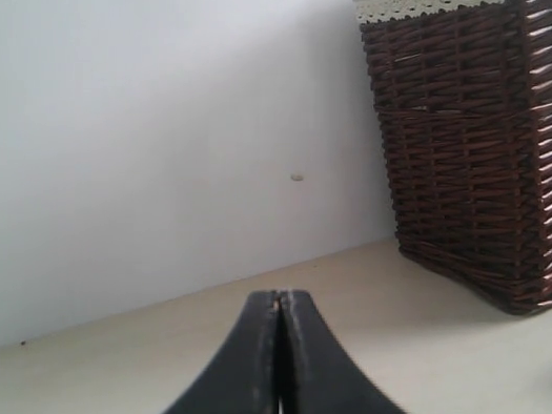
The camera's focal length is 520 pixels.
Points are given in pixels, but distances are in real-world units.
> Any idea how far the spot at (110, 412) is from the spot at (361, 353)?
About 24.6 cm, straight-line.
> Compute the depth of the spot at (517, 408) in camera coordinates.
39.9 cm or so.
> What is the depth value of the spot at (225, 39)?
Around 62.7 cm.
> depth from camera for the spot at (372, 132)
The depth is 69.7 cm.
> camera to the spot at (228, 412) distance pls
I'd say 7.1 cm.
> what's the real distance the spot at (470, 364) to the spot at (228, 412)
Just about 43.6 cm.
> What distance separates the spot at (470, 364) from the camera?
Roughly 45.6 cm.
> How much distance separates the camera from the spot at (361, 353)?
That's 50.3 cm.
